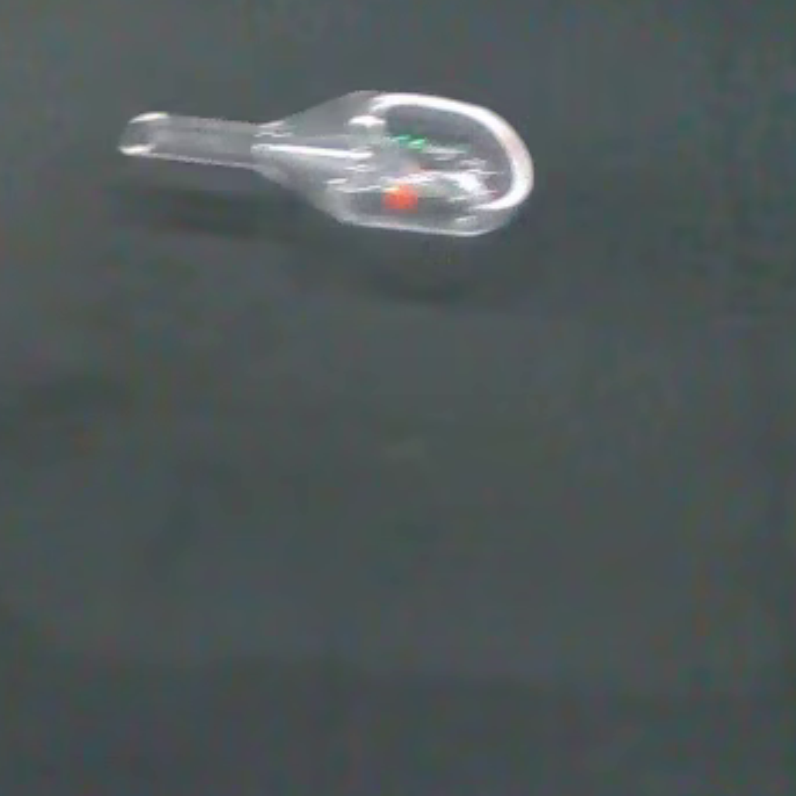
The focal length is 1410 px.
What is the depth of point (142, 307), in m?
0.370
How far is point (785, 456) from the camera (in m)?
0.383
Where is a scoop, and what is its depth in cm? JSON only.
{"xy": [370, 158], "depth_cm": 38.1}
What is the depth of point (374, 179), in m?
0.383
